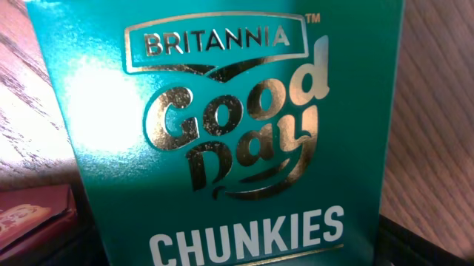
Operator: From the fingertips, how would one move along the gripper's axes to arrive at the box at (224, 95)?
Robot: Left by 0.2 centimeters, then up by 5.4 centimeters, then back by 1.3 centimeters.
